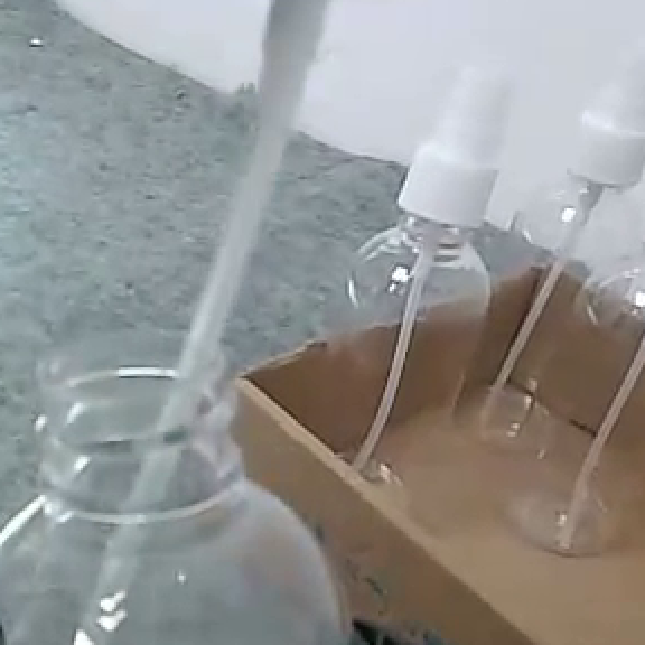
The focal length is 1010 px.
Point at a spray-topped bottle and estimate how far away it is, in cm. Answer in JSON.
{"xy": [419, 267], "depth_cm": 29.0}
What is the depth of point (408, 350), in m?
0.308
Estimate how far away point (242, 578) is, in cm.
11.4
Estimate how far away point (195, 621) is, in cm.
11.2
